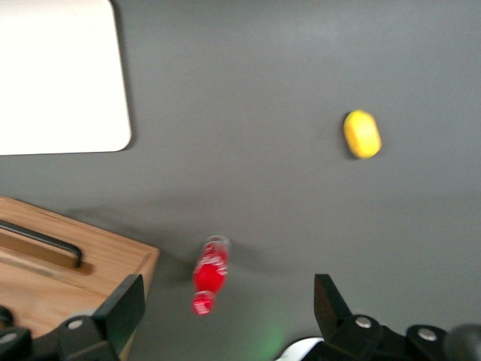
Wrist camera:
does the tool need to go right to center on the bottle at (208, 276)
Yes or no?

no

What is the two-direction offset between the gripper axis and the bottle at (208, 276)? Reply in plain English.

The gripper should go 5 centimetres left and 14 centimetres down.

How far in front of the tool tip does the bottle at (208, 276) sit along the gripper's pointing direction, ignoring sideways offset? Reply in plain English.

Roughly 30 centimetres ahead of the tips.

